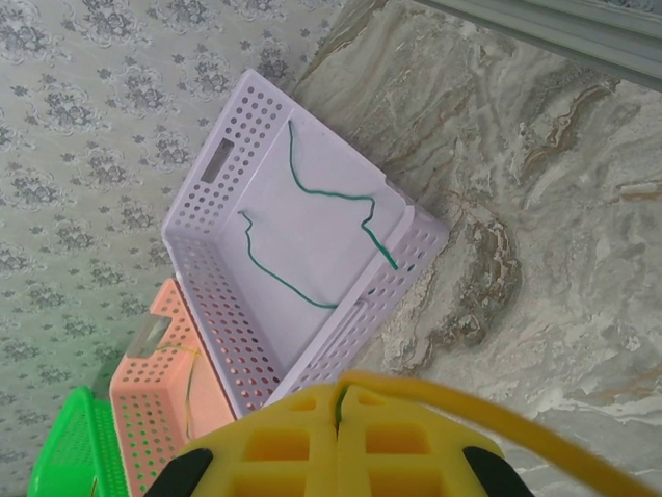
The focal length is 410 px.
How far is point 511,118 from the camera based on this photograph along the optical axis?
34.1 centimetres

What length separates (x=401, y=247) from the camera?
0.307 meters

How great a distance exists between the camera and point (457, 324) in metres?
0.335

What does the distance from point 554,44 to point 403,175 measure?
0.165 meters

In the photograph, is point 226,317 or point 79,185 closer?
point 226,317

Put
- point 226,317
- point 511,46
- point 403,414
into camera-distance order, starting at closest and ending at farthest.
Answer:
point 403,414
point 511,46
point 226,317

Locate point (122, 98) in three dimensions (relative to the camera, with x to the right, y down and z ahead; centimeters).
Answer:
(-25.6, -18.4, 49.3)

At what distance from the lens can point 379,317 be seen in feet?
1.220

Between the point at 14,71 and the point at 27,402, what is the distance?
0.578 metres

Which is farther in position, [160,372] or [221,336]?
[160,372]

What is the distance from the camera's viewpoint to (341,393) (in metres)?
0.083

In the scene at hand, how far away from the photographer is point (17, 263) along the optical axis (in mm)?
553

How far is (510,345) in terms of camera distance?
0.996 ft

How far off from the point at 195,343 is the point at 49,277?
0.771ft

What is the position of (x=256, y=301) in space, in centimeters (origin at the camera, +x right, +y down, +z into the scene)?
(-9.5, 6.7, 51.6)

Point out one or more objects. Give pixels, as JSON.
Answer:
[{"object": "yellow cable", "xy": [497, 414]}]

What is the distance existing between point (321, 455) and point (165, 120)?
1.831 feet

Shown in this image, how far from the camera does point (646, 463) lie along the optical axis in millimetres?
238
